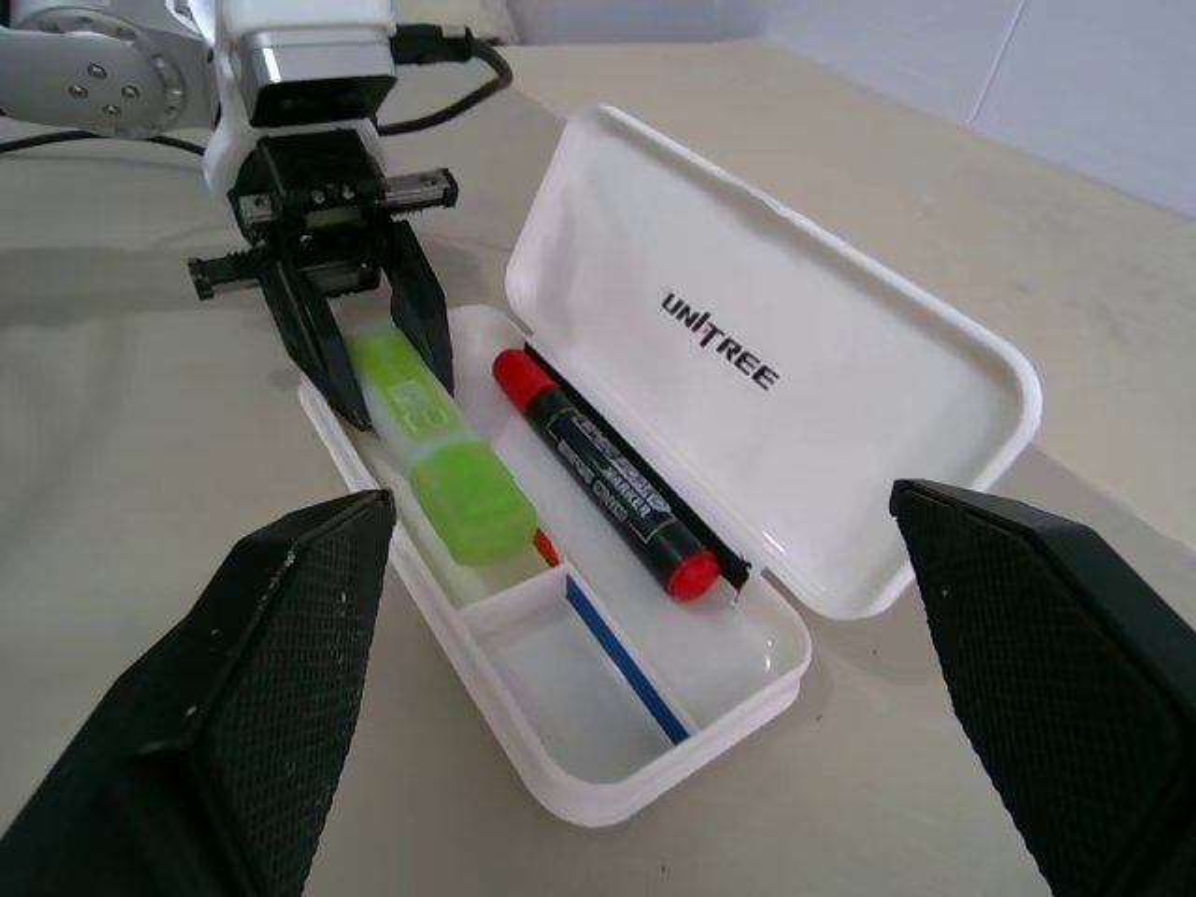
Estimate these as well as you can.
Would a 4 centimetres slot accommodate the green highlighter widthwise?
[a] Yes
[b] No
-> a
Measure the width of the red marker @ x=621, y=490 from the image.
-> 1.6 centimetres
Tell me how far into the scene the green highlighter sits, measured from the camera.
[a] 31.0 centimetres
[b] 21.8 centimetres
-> b
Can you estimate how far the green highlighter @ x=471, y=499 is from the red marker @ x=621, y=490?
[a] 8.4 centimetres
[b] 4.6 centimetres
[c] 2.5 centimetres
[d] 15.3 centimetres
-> b
